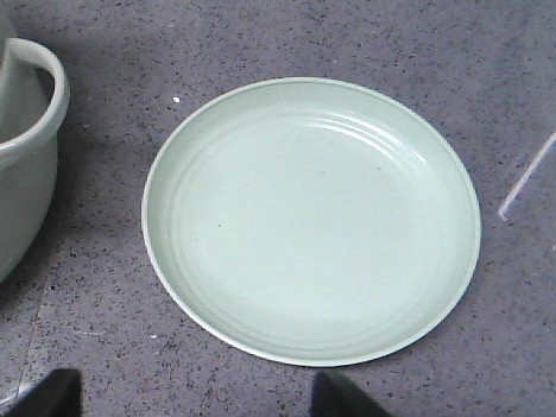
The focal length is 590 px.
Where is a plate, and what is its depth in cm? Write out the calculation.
Pixel: (311, 210)
Edge pixels: (141, 222), (479, 222)
Size in the image = 479 - 141 = 338 px
True size ≈ 19.2 cm
Distance = focal length × true size / size in the image = 590 × 19.2 / 338 = 33.5 cm
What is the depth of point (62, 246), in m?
0.37
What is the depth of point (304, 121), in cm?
38.8
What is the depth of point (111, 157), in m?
0.40
